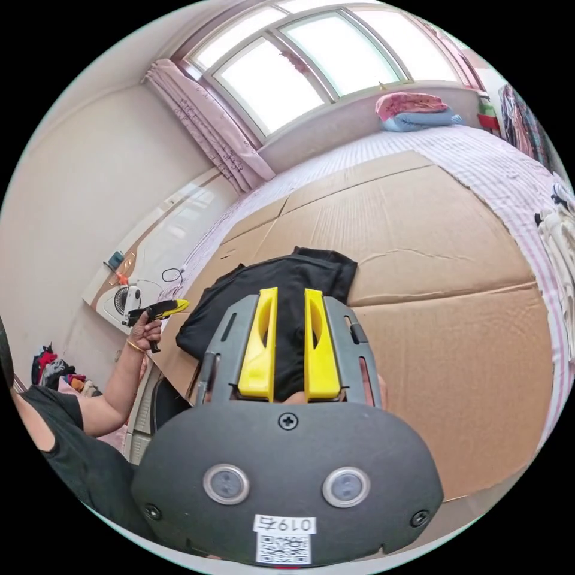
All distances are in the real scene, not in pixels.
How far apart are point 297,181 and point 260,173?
1.391 m

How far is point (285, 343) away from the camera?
315 mm

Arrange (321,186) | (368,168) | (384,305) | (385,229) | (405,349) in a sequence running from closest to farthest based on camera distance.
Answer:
(405,349) < (384,305) < (385,229) < (368,168) < (321,186)

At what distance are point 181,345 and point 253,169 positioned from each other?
2.763 meters

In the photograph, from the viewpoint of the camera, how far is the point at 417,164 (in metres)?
0.487

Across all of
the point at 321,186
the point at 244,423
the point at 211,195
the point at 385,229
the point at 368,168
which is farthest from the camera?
the point at 211,195

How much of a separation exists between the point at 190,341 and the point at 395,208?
796mm

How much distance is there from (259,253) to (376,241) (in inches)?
19.27

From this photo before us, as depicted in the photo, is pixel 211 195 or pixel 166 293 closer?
pixel 166 293

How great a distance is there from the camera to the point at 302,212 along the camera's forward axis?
743mm

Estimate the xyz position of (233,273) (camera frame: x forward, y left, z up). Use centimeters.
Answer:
(70.9, 23.9, 8.2)

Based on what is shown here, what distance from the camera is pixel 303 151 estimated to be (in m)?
2.023

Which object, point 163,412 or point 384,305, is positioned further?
point 163,412

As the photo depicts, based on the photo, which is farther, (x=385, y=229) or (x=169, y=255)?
(x=169, y=255)

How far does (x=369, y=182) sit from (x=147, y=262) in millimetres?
2071

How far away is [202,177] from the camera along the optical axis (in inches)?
82.52

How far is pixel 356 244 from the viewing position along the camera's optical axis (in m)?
0.415

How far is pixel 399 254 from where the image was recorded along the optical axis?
31.7 cm

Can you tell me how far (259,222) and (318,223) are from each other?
56.2 centimetres

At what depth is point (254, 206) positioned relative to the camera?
5.176 ft

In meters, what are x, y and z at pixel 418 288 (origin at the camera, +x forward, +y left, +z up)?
(0.252, -0.237, 0.006)

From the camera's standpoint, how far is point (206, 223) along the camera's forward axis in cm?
209.1

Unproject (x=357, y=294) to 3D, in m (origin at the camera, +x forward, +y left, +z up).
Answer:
(0.327, -0.141, -0.005)
